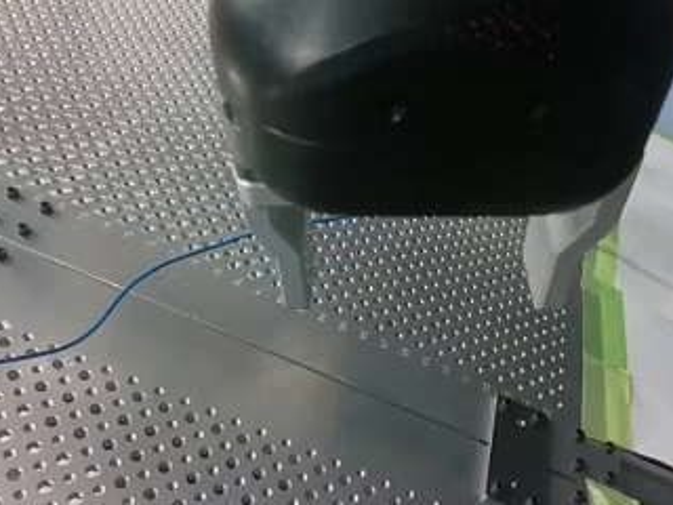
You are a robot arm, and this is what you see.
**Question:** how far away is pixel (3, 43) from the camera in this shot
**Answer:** roughly 679 mm

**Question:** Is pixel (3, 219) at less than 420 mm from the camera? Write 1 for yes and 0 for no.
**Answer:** 0

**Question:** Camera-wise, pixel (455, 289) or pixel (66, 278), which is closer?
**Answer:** pixel (66, 278)

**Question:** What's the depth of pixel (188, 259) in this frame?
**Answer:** roughly 558 mm

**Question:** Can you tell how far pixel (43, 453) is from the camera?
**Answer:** roughly 418 mm

